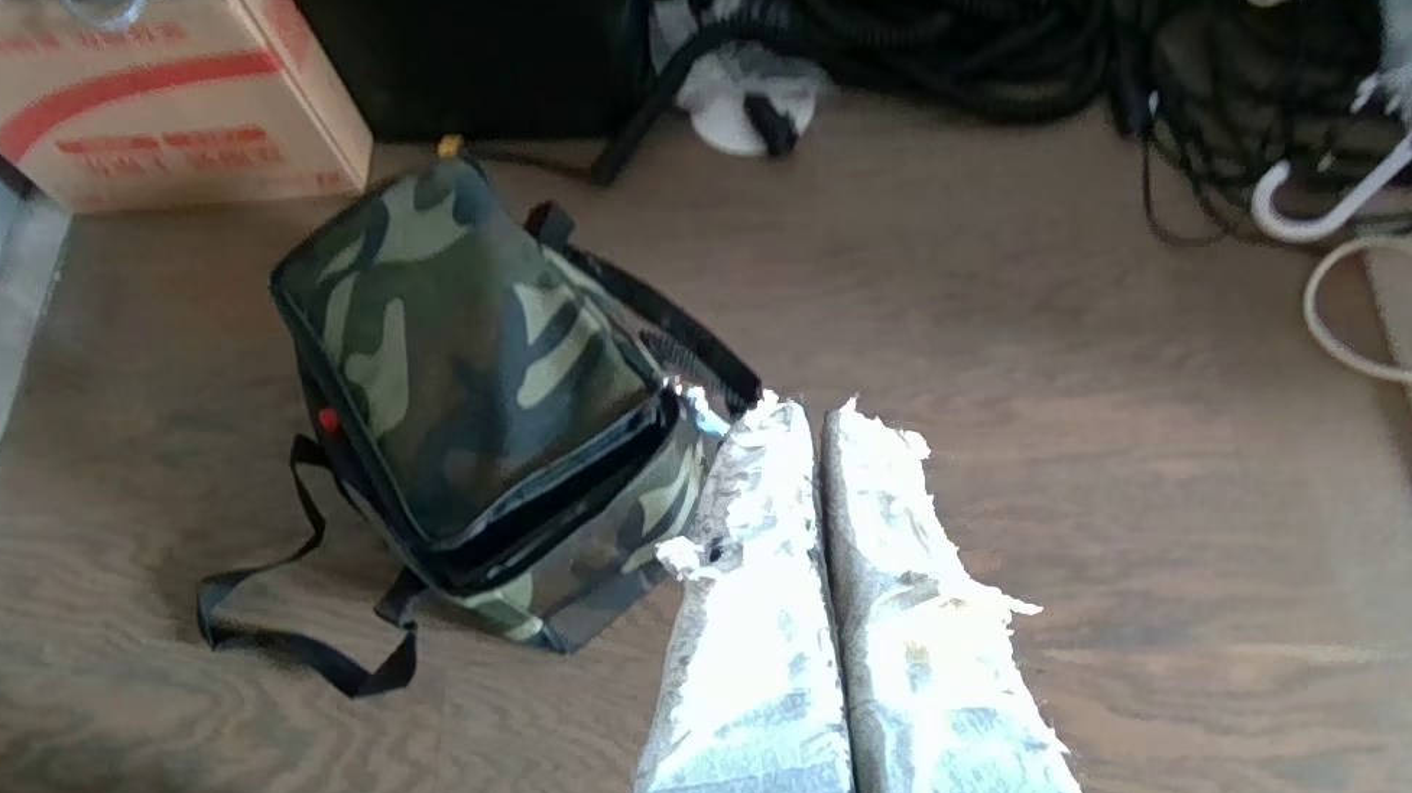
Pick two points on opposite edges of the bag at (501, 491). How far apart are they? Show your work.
Real span ≈ 29.0 cm
Opposite edges: (301, 382), (658, 578)
Span in the image = √((658 − 301)² + (578 − 382)²) = 407 px
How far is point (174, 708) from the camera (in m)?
0.708
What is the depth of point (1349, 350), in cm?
72.9
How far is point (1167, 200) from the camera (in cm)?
79.8
